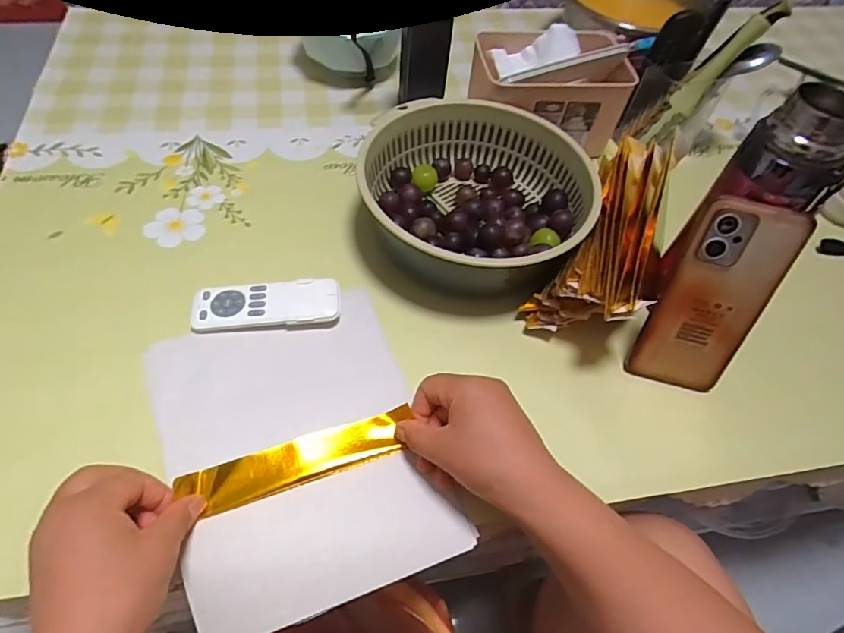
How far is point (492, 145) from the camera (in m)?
0.476
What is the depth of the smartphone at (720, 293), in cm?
40.7
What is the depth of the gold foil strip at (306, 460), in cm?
38.5
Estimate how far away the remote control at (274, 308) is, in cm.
46.1
